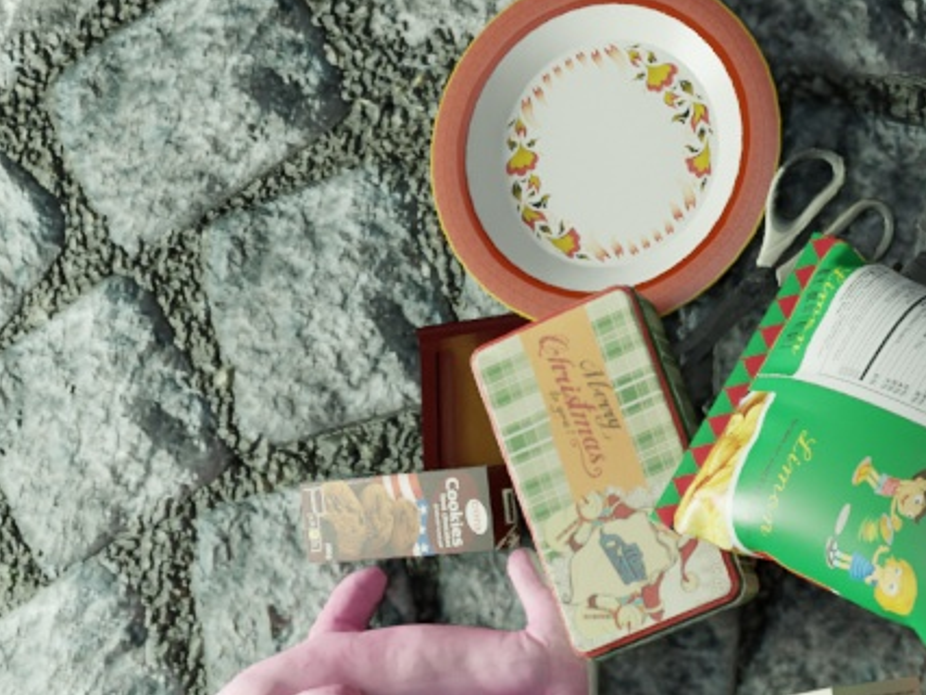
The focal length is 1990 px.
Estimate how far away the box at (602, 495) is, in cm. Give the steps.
Edge pixels: (552, 317), (669, 631)
True size across the view ≈ 19.9 cm
Apparent size = √((669 - 552)² + (631 - 317)²) = 335 px
Distance from the camera = focal length × true size / apparent size = 1990 × 19.9 / 335 = 118.2 cm
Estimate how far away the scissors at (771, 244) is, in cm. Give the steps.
Edge pixels: (670, 333), (891, 208)
True size across the view ≈ 15.2 cm
Apparent size = √((891 - 670)² + (333 - 208)²) = 254 px
Distance from the camera = focal length × true size / apparent size = 1990 × 15.2 / 254 = 119.1 cm
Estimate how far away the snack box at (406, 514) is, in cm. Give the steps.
Edge pixels: (303, 537), (512, 514)
True size across the view ≈ 13.2 cm
Apparent size = √((512 - 303)² + (537 - 514)²) = 210 px
Distance from the camera = focal length × true size / apparent size = 1990 × 13.2 / 210 = 125.1 cm
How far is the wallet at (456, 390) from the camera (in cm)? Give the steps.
Edge pixels: (473, 319), (458, 468)
True size across the view ≈ 9.5 cm
Apparent size = √((473 - 458)² + (468 - 319)²) = 150 px
Distance from the camera = focal length × true size / apparent size = 1990 × 9.5 / 150 = 126.0 cm
